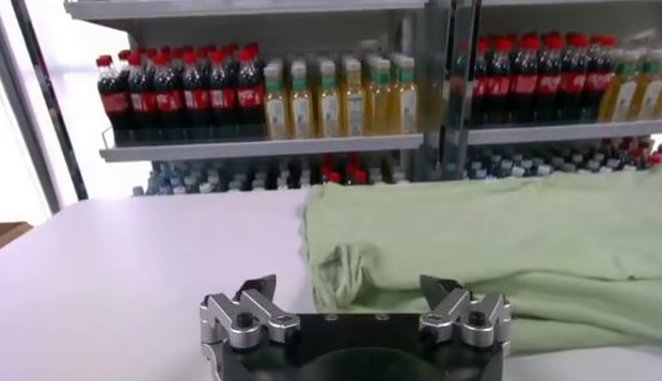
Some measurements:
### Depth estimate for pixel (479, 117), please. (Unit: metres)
1.016 metres

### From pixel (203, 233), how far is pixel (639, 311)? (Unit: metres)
0.376 metres

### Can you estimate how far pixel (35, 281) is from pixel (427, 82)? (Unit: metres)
0.902 metres

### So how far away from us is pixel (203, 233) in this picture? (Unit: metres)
0.374 metres

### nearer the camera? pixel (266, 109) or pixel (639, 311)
pixel (639, 311)

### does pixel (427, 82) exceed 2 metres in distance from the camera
no

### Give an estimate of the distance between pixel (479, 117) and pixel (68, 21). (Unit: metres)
1.560 metres

